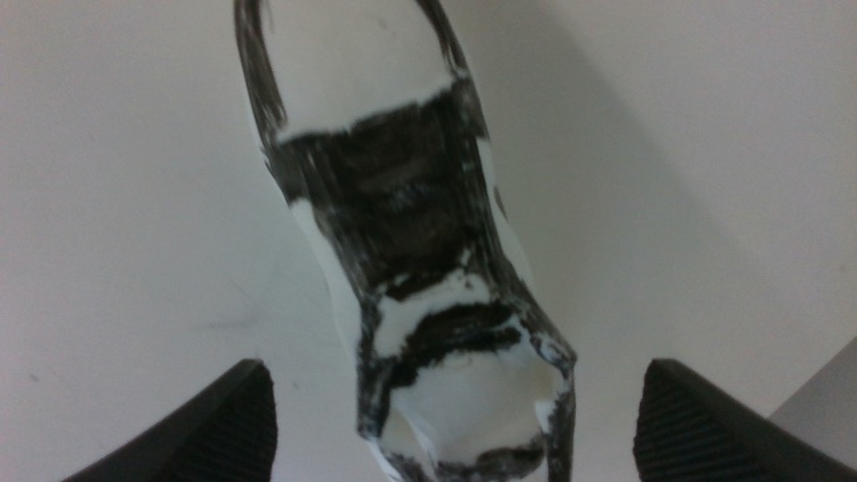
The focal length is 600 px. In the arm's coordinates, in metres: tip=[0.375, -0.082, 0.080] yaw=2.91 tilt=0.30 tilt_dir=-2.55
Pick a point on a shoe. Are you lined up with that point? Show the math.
Shoe: pixel (427, 268)
Spot straight below the gripper: (457, 407)
Offset right in the picture ~ -0.007 m
Offset up in the picture ~ 0.028 m
Picture right, in the arm's axes = (cos(yaw), sin(yaw)) = (cos(2.91), sin(2.91)) = (-0.973, 0.230)
Picture up, in the arm's axes = (-sin(yaw), cos(yaw)) = (-0.230, -0.973)
Move = offset right * picture right + offset up * picture up = -0.007 * (-0.973, 0.230) + 0.028 * (-0.230, -0.973) = (0.000, -0.029) m
New position = tip + move = (0.375, -0.082) + (0.000, -0.029) = (0.375, -0.111) m
Distance to move = sqrt(0.000**2 + (-0.029)**2) = 0.029 m
Lined up (within 0.02 m)? 0.029 >= 0.02, so no
